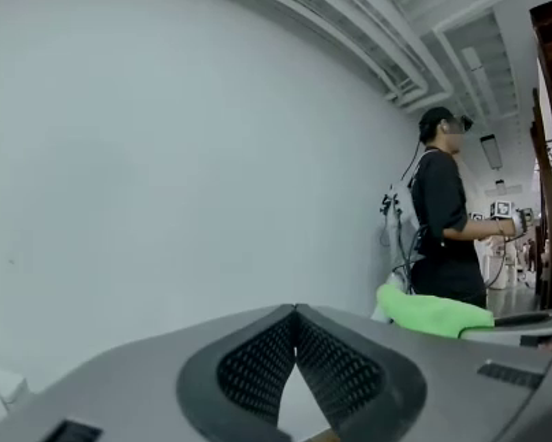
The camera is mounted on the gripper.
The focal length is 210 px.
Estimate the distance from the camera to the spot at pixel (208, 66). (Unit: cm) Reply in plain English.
In camera coordinates, the spot at pixel (208, 66) has a depth of 77.2 cm.

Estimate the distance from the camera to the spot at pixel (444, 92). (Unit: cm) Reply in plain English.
In camera coordinates, the spot at pixel (444, 92) has a depth of 129.4 cm.

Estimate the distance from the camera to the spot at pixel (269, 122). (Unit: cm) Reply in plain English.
In camera coordinates, the spot at pixel (269, 122) has a depth of 91.1 cm.

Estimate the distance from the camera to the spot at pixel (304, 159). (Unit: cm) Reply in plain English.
In camera coordinates, the spot at pixel (304, 159) has a depth of 99.1 cm.

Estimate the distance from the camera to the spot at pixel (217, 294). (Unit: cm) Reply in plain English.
In camera coordinates, the spot at pixel (217, 294) has a depth of 74.3 cm.

